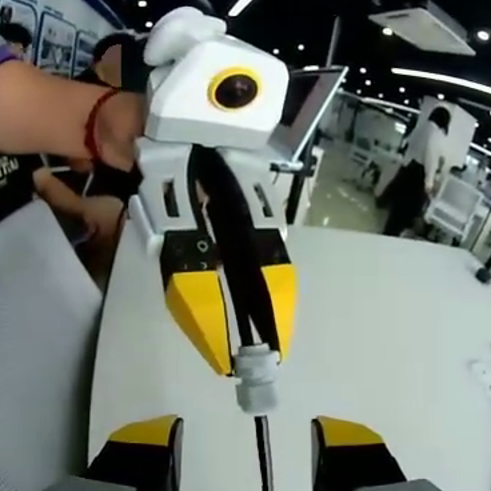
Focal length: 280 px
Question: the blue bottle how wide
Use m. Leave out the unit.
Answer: not in the image

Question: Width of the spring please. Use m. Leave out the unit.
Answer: not in frame

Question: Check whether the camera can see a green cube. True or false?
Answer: false

Question: Can you see the gland? True or false?
Answer: true

